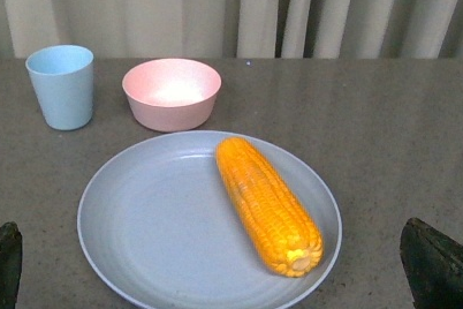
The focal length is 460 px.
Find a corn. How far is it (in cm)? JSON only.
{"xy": [285, 236], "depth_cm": 34.6}
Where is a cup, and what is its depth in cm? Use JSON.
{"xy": [50, 61], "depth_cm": 55.0}
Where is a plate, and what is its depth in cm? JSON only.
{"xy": [160, 228], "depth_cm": 40.8}
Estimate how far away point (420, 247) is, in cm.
9.2
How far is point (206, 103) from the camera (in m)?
0.524
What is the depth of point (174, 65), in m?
0.602
